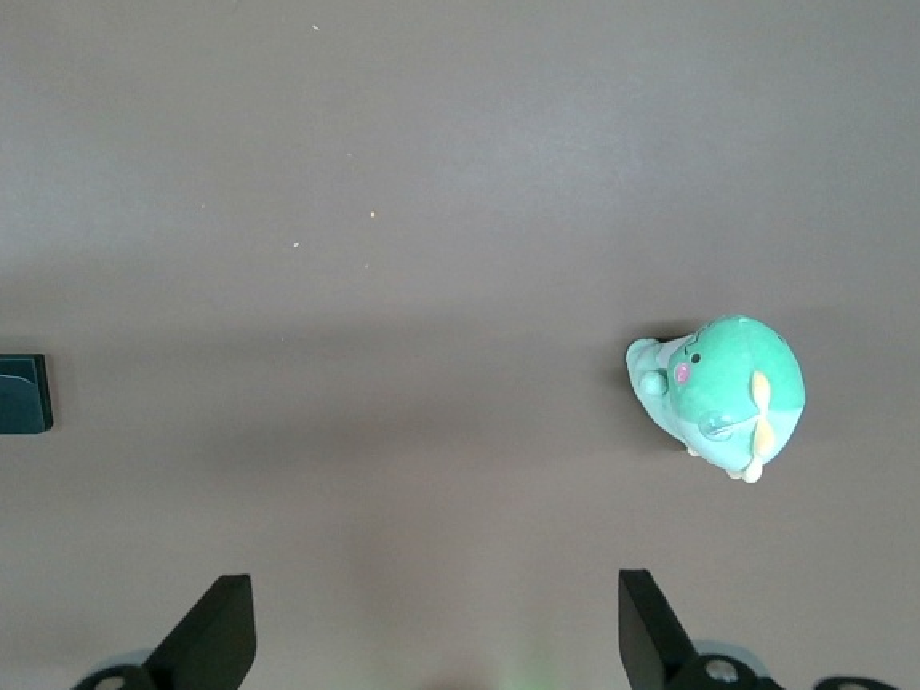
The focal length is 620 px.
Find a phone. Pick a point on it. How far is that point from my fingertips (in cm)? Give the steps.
Where the fingertips would meet: pixel (436, 583), depth ≈ 16.4 cm
Phone: pixel (5, 393), depth ≈ 63.5 cm
Ahead = object depth - fingertip depth = 63.5 - 16.4 = 47.1 cm
Right of the fingertips ≈ -47.8 cm
Down from the fingertips ≈ -2.3 cm
Straight-line distance = √(ahead² + right² + down²) = √(47.1² + (-47.8)² + (-2.3)²) = 67.1 cm
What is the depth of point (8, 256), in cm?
62.3
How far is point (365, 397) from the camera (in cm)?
65.0
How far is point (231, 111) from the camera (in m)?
0.591
